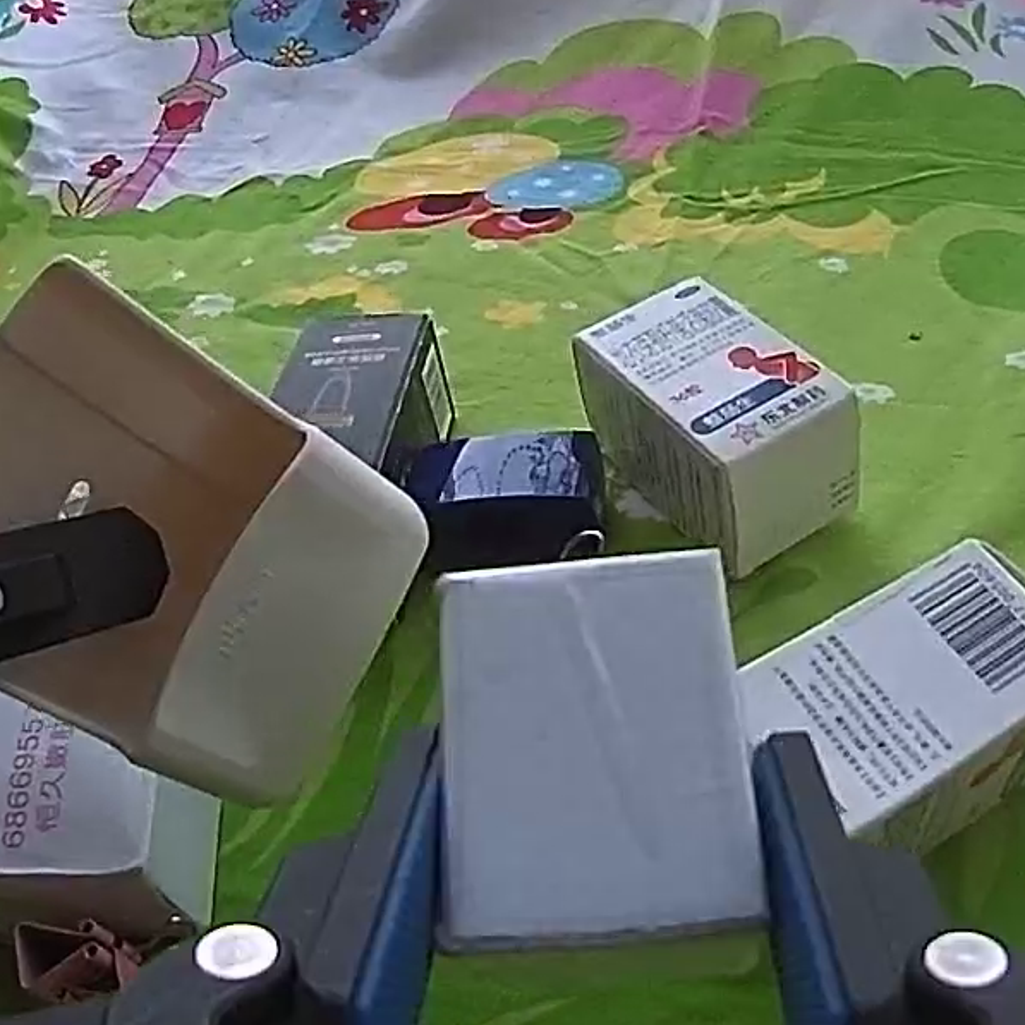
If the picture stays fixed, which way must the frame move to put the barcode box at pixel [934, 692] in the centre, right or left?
right
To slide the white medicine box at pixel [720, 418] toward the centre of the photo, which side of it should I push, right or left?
right
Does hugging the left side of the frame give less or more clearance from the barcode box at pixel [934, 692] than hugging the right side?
more
